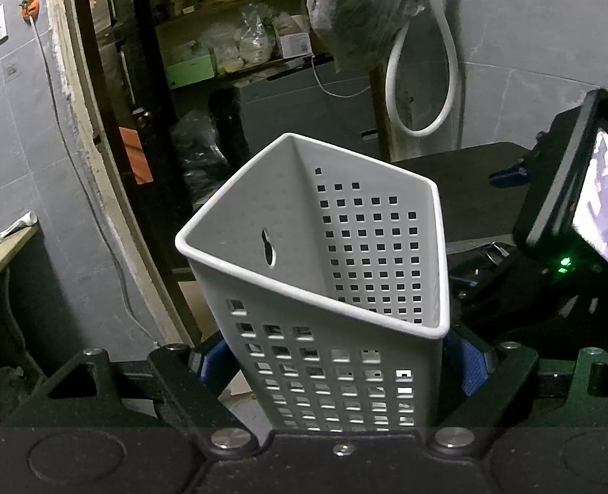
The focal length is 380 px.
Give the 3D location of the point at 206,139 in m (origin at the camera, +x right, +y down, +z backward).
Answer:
(-0.472, -0.511, -1.741)

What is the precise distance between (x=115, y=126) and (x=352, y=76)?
28.11 inches

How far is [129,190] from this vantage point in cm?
91.5

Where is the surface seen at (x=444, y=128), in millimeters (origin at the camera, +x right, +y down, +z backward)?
(327, -280, -830)

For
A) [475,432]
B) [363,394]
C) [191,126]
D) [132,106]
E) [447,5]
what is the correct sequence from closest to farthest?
[475,432] < [363,394] < [447,5] < [132,106] < [191,126]

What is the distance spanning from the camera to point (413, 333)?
0.321ft

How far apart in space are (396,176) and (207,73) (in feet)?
6.068

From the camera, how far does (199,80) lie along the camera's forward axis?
1752mm

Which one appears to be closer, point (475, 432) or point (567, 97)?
point (475, 432)

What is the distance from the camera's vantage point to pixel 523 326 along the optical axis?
205 millimetres

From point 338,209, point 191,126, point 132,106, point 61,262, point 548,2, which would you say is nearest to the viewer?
point 338,209

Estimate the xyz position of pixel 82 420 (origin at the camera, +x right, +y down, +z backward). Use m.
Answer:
(-0.048, 0.036, -0.065)

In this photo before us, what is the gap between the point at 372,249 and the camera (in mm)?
199

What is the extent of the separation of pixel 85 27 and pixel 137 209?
1.648 feet

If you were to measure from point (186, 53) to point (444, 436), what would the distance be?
2.110 m

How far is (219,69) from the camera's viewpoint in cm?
179.6

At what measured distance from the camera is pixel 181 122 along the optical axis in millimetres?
1749

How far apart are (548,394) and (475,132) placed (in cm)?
79.5

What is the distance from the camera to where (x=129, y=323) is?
38.33 inches

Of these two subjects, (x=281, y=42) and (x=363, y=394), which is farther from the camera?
(x=281, y=42)

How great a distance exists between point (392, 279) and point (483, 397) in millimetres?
130

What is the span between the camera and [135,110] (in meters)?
1.430

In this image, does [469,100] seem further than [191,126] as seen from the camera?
No
